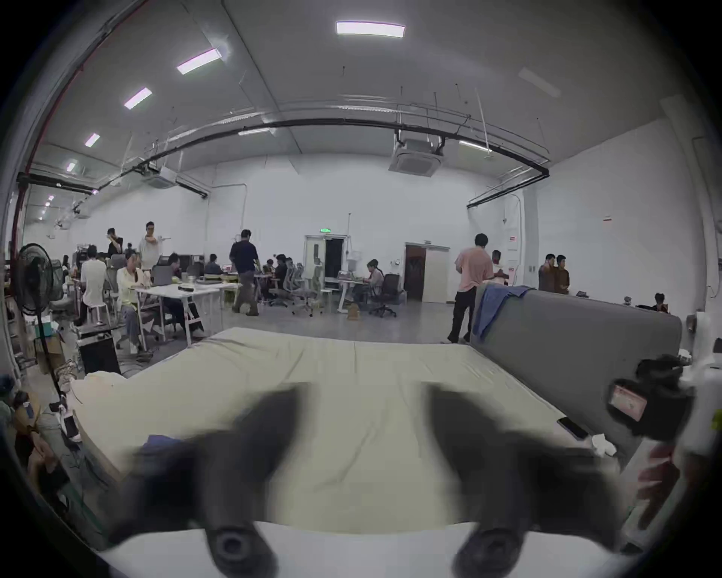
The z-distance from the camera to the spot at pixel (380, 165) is 7.1 metres.
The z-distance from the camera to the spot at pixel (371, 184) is 7.1 metres.
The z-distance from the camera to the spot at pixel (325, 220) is 7.3 metres.
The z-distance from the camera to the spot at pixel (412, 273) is 7.5 metres.
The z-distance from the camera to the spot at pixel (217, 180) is 7.0 metres.
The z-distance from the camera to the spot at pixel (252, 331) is 1.6 metres.
